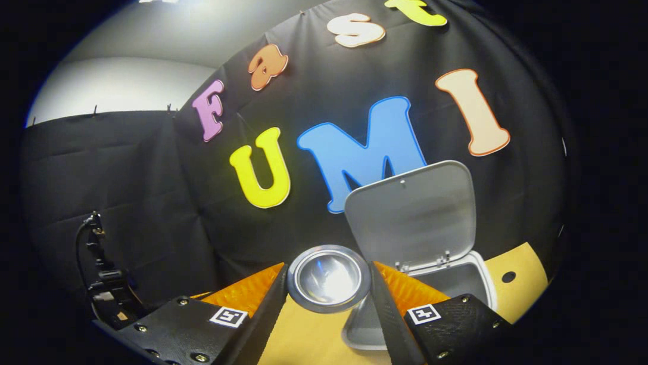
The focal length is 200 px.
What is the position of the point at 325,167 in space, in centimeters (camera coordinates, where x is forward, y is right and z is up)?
(53.7, 0.4, 4.7)

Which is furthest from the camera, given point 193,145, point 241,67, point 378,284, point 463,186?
point 193,145

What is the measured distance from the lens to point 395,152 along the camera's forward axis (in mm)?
456

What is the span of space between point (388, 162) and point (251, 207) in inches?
20.44

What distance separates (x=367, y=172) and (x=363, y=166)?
2.3 cm

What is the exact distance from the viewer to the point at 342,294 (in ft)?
0.357

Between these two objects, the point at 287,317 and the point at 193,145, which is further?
the point at 193,145

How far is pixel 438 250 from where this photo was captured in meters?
0.236

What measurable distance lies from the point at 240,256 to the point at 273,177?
0.489m

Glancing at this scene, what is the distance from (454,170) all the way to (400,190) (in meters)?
0.076

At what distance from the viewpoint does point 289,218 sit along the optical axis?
2.043 ft

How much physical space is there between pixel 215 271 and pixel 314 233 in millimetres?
807

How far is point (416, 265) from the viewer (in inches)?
9.99

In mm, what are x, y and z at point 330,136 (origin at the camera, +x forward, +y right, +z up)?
(514, 19, 143)

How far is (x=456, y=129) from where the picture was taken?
0.385 metres

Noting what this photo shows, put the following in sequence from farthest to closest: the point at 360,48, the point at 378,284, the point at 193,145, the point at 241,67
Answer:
1. the point at 193,145
2. the point at 241,67
3. the point at 360,48
4. the point at 378,284

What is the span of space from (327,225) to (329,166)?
20.1 cm

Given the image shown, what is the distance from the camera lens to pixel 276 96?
1.891 feet

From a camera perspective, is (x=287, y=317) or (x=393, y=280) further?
(x=287, y=317)

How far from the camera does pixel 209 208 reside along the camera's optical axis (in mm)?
785

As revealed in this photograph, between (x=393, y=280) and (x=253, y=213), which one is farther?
(x=253, y=213)

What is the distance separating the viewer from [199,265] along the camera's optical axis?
2.658 ft

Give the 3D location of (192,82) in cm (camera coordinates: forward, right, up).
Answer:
(108.0, -109.2, 93.9)
